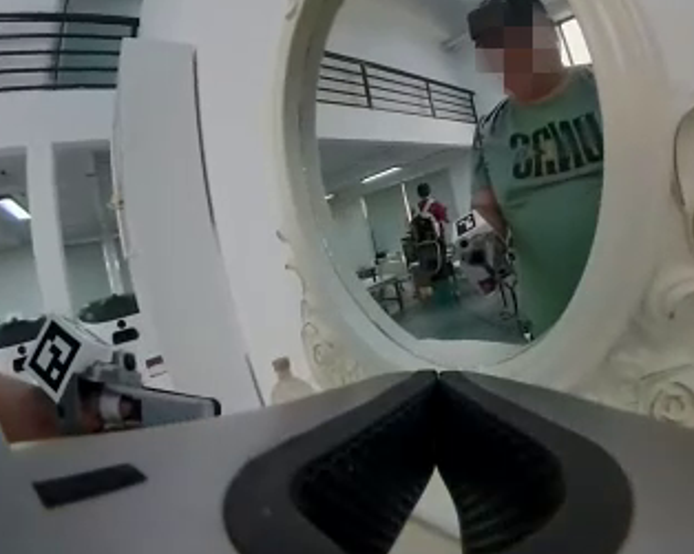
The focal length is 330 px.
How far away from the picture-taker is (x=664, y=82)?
5.12 inches

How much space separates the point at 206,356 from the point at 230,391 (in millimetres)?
140

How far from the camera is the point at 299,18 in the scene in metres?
0.425

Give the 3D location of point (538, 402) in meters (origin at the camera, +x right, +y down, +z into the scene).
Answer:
(0.049, 0.036, 0.080)

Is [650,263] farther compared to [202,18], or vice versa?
[202,18]

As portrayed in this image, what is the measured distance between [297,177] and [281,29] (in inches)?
9.73

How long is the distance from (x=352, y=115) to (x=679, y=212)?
1.447ft

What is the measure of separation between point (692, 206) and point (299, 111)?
0.544 metres

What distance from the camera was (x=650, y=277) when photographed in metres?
0.179

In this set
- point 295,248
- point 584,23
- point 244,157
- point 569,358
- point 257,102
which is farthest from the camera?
point 244,157

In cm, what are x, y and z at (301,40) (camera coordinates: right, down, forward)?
(-8.9, -36.4, 45.3)

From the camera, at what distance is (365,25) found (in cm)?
40.0

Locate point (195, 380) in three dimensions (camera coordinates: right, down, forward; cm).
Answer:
(-47.5, 32.8, 105.3)

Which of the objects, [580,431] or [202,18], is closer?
[580,431]

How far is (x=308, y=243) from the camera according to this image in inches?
21.51

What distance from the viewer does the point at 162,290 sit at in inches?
39.74

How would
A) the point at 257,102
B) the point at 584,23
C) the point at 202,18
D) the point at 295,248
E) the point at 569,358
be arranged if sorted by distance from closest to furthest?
the point at 584,23 < the point at 569,358 < the point at 295,248 < the point at 257,102 < the point at 202,18

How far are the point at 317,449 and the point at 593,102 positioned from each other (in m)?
0.270

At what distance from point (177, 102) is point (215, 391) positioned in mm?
937

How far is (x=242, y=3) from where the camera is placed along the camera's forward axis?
64.3 cm

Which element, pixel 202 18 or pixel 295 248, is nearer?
pixel 295 248

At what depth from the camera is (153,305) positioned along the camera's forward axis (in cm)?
99.4

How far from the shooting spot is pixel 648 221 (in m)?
0.167
